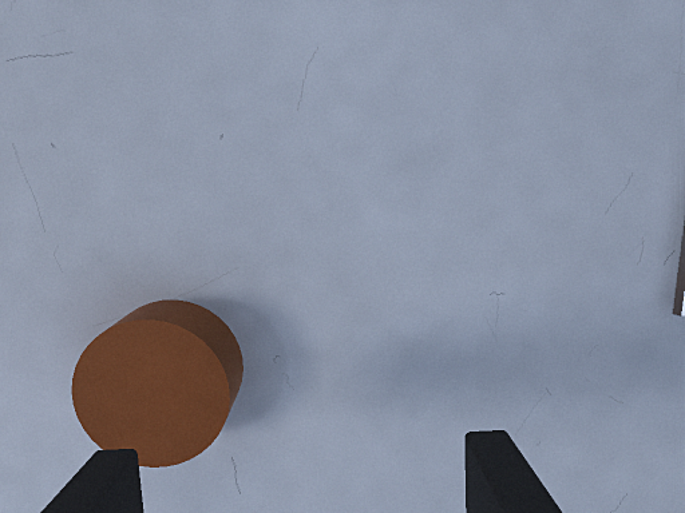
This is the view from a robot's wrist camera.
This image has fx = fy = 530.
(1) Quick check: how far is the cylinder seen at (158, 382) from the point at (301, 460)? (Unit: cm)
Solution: Best guess: 6.0 cm.
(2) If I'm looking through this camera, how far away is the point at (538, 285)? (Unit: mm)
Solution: The point at (538, 285) sits about 174 mm away.
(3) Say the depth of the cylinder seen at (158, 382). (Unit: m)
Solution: 0.154 m, roughly.
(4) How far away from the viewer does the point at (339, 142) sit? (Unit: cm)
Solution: 16.6 cm.
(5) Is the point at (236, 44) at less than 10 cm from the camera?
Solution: No
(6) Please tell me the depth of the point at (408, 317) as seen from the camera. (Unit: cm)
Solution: Estimated at 17.5 cm.
